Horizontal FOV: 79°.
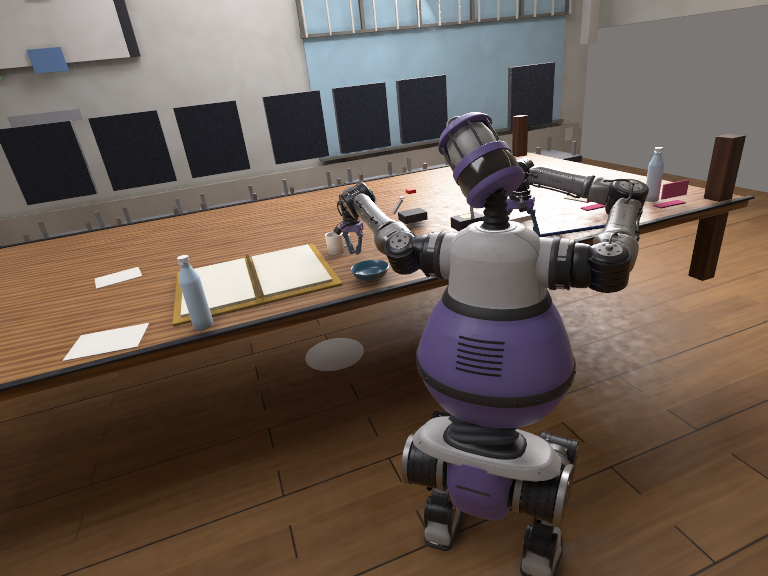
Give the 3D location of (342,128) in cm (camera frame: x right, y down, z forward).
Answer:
(-36.9, -141.9, 415.8)

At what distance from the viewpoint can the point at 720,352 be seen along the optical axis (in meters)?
2.359

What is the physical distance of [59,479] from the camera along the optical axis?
2.025 m

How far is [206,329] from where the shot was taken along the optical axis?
1.538 meters

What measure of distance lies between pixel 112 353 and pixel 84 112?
12.306 ft

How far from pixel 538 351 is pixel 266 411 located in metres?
1.580

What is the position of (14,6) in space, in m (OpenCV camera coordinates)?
(-2.932, -2.234, 3.709)

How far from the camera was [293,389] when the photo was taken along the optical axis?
243.6 cm

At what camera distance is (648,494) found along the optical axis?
167.2 centimetres

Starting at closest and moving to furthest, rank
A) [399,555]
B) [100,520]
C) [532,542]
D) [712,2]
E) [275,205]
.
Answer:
[532,542]
[399,555]
[100,520]
[275,205]
[712,2]

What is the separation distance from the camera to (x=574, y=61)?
5710 mm

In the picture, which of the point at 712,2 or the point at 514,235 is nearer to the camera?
the point at 514,235

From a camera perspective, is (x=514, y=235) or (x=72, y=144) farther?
(x=72, y=144)

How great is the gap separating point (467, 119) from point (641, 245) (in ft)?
10.301

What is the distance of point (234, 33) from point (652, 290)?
13.668ft

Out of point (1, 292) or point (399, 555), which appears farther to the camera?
point (1, 292)

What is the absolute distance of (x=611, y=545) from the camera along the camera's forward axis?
4.978 ft

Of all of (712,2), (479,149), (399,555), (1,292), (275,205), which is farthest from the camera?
(712,2)

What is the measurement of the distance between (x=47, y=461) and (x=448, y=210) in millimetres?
2250

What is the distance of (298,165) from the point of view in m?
5.026

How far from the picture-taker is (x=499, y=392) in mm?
1126

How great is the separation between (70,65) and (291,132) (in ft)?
6.563

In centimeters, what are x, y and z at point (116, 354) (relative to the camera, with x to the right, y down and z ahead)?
(-82.9, 20.6, 144.9)
